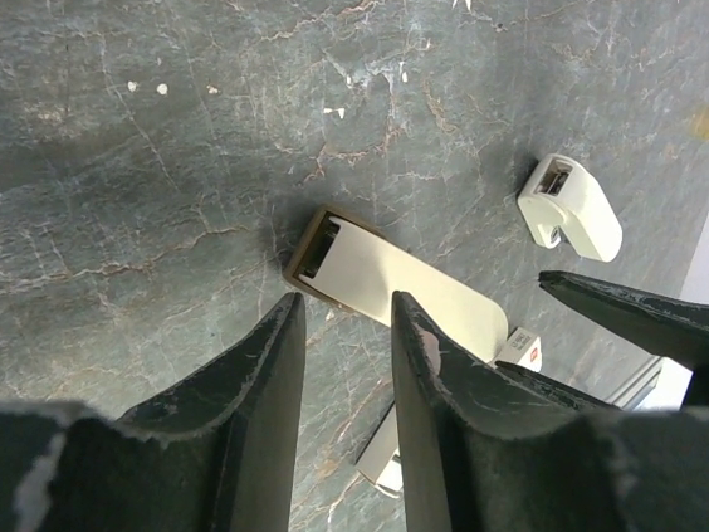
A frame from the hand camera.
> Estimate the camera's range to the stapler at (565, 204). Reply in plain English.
The stapler at (565, 204) sits about 260 mm away.
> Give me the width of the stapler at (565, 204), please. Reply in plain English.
Around 42 mm, I'd say.
